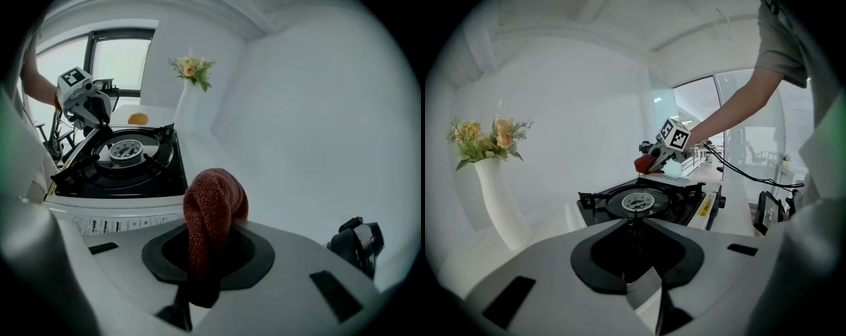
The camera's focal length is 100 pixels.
**Question:** Which is farther out, the cloth near x=214, y=196 or the stove near x=125, y=164?
**Answer:** The stove.

**Question:** In this picture, how far from the camera is the point at x=187, y=183 in centimetres?
**Answer:** 15.3 centimetres.

**Question:** Could you estimate how far the point at x=124, y=144 is from the camera in centimetres?
**Answer:** 16.8 centimetres.

**Question:** Find the depth of the point at x=166, y=126. [centimetres]
**Answer:** 23.1 centimetres.

**Question:** How far off is the point at x=148, y=83 from whoever took this picture in centimetres?
**Answer:** 80.0 centimetres.

**Question:** Determine whether the point at x=290, y=100 or the point at x=138, y=116 is closer to the camera.
**Answer:** The point at x=138, y=116.

